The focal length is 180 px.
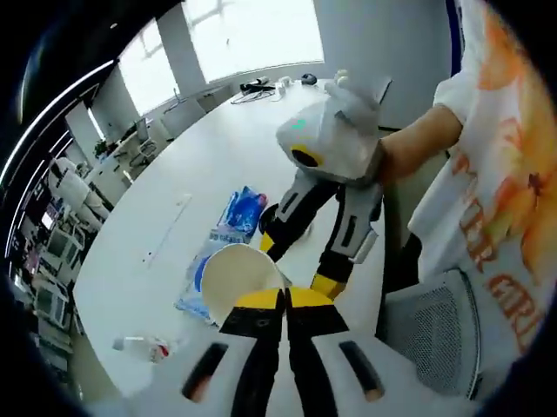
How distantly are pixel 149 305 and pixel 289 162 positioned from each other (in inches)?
23.03

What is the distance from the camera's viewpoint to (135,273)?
39.1 centimetres

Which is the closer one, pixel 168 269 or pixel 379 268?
pixel 379 268

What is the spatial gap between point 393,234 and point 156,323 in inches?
53.95

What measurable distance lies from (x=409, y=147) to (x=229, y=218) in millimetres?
379

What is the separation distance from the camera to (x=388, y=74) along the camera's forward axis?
1424 mm

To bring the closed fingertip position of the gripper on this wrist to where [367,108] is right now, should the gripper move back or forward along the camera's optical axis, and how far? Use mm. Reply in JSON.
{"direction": "back", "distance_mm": 21}

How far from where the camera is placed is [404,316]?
0.205 meters

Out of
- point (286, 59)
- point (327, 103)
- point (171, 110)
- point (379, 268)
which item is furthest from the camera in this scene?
point (286, 59)

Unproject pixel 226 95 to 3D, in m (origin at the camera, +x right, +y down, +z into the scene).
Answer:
(-0.780, -1.506, 2.087)

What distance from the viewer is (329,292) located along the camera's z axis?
0.139 m

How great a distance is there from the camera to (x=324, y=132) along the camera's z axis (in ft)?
0.369

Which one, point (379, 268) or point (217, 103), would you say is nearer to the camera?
point (379, 268)

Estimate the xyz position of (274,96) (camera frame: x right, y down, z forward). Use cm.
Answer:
(-6.8, -79.6, 116.3)

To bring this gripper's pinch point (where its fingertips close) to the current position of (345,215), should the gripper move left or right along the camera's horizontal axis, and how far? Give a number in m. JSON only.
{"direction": "right", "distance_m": 0.052}

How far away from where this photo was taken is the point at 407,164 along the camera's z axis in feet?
0.482

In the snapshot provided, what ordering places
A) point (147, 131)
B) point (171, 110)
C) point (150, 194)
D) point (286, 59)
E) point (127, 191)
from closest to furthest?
point (150, 194)
point (127, 191)
point (171, 110)
point (286, 59)
point (147, 131)

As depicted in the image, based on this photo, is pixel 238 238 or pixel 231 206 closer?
pixel 238 238

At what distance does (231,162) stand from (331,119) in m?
0.581

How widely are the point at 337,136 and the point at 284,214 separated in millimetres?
106

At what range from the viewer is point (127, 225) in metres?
0.545

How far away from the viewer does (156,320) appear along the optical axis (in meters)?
0.295

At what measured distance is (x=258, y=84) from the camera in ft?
4.484

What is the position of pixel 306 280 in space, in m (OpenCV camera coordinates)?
(0.042, 0.138, 0.321)

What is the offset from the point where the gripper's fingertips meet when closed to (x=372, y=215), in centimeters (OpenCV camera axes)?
(7.5, -4.3, 1.3)

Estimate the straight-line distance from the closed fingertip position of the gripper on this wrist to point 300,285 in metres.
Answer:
0.217

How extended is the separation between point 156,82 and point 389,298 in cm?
426.6
